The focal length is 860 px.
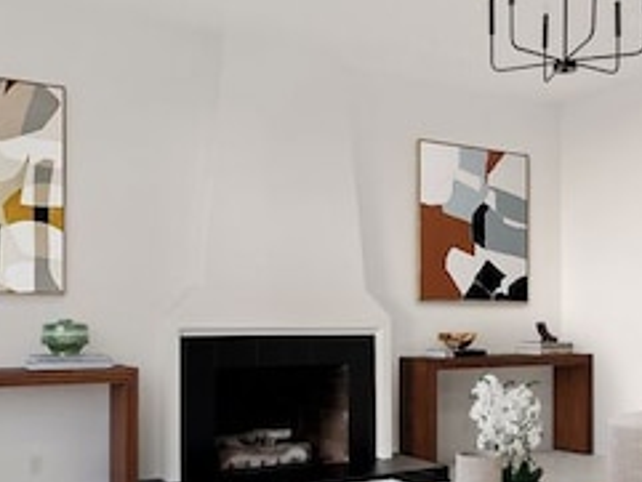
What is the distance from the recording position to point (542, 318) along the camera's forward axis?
21.6 feet

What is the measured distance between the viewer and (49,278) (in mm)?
4788

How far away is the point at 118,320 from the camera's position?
498cm

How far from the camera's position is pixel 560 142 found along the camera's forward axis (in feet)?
22.3

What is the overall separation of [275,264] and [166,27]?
5.03 ft

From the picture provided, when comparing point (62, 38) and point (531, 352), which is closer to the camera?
point (62, 38)

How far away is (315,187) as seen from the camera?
17.7 feet

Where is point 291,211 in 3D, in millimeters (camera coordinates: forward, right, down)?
(5293, -168, -161)

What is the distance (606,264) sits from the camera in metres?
6.31

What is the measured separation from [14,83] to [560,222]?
4.06 m

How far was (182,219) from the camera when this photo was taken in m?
5.22

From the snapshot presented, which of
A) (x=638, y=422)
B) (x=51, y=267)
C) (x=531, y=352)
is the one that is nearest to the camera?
(x=638, y=422)

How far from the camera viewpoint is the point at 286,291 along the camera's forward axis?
17.0 ft

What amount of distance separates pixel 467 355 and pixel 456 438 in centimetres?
77

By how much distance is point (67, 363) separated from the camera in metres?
4.56

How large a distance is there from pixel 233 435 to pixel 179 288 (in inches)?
36.4

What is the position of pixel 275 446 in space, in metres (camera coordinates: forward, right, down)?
(5.18, -0.27, 1.26)

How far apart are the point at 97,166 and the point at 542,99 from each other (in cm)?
348

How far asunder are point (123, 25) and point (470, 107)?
2586 mm

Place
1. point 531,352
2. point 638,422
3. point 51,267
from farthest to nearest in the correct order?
point 531,352 > point 51,267 > point 638,422

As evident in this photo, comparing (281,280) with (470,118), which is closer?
(281,280)

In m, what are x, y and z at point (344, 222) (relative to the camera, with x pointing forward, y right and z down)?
(5.45, 0.16, -0.10)
